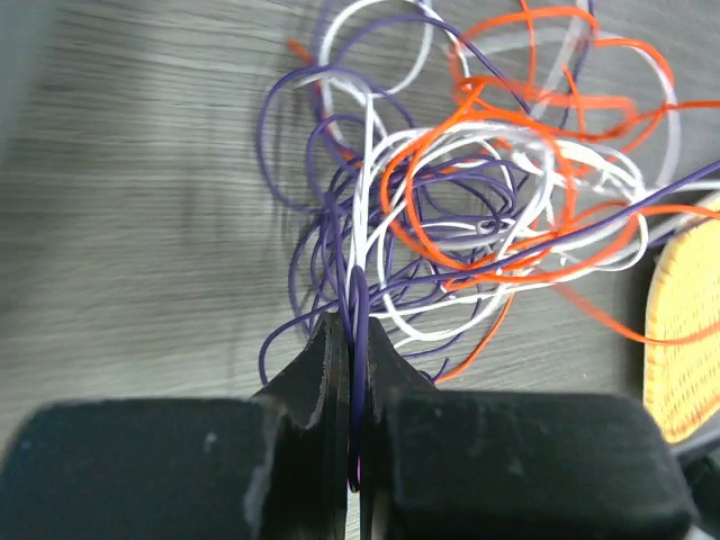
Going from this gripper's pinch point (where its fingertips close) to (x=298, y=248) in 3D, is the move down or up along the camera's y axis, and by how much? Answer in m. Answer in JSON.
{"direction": "up", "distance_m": 0.028}

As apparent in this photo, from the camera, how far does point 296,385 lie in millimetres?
86

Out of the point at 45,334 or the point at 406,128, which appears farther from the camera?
the point at 406,128

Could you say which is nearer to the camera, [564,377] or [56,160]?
[56,160]

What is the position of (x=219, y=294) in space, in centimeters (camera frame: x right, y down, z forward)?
(-5.2, 0.8, 16.2)

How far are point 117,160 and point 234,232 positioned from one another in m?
0.04

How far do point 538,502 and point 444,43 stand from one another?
18.7 centimetres

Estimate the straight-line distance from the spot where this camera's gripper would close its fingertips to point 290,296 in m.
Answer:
0.04

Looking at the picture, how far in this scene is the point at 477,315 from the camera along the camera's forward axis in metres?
0.22

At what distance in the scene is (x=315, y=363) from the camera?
98mm

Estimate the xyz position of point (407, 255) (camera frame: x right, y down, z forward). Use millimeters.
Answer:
(21, -7, 198)

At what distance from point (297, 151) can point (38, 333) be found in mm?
104

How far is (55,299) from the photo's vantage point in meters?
0.14

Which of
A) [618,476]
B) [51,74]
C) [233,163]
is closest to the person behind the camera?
[618,476]

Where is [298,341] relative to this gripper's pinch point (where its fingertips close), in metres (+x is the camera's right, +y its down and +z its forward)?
(-0.023, 0.010, 0.034)

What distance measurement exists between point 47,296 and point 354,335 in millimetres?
98

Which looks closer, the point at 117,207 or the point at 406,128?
the point at 117,207

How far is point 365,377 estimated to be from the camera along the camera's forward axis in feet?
0.30

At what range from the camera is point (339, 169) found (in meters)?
0.17

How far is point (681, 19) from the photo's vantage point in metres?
0.25

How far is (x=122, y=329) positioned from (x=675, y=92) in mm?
321

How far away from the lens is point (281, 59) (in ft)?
0.49

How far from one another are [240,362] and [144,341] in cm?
3.6

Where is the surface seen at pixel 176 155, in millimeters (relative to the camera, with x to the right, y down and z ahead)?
(-60, -38, 143)

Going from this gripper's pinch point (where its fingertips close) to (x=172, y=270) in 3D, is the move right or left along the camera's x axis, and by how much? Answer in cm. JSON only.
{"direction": "left", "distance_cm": 6.2}

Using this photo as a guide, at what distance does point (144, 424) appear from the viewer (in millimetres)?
33

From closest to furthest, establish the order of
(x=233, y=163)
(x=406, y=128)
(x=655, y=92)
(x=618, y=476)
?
(x=618, y=476), (x=233, y=163), (x=406, y=128), (x=655, y=92)
